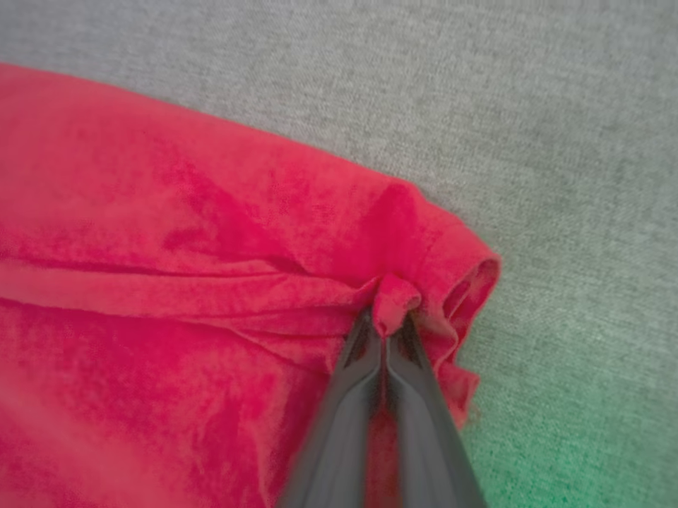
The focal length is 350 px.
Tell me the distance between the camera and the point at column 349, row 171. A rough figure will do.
10 centimeters, roughly.
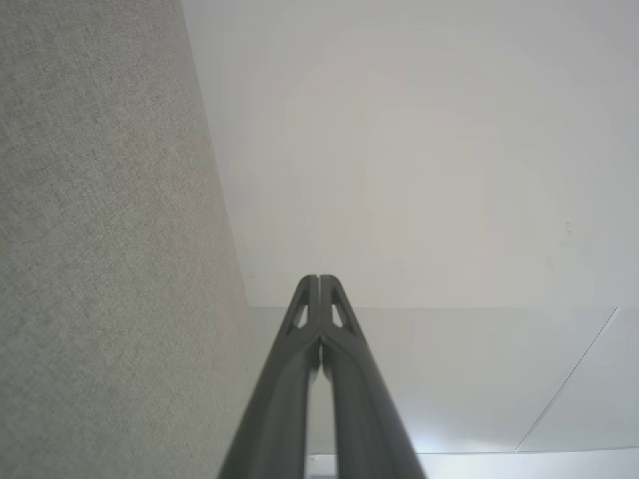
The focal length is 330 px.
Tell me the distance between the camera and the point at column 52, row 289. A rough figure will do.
15 centimeters, roughly.
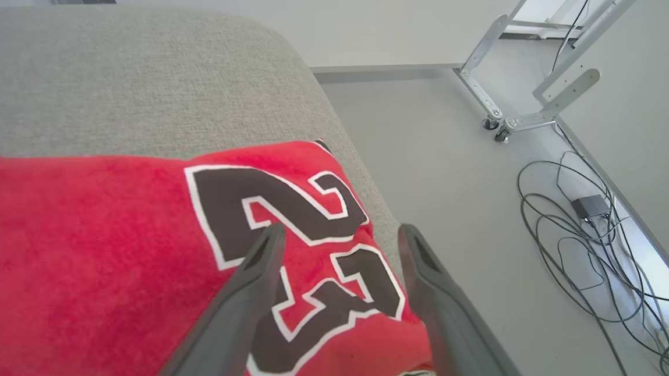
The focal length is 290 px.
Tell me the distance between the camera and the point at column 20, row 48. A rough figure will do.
20 centimeters, roughly.
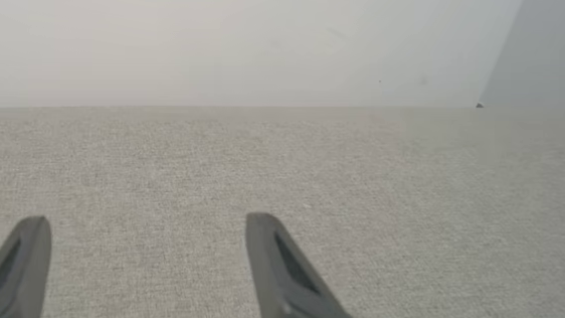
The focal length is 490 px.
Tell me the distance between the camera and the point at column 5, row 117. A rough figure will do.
37 centimeters, roughly.
